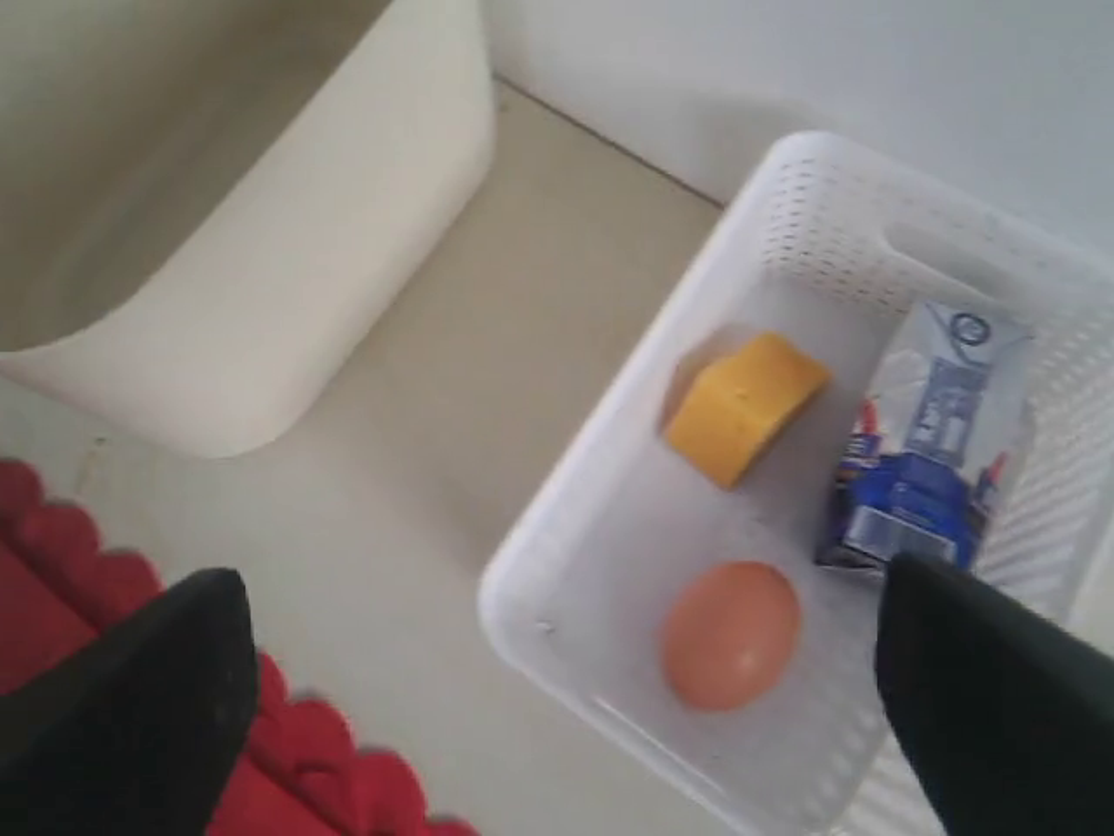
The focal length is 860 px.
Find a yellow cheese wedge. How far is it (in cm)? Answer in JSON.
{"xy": [740, 401], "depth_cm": 31.3}
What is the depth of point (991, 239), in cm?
29.4
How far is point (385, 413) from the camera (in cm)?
37.5
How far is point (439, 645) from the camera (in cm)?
33.9
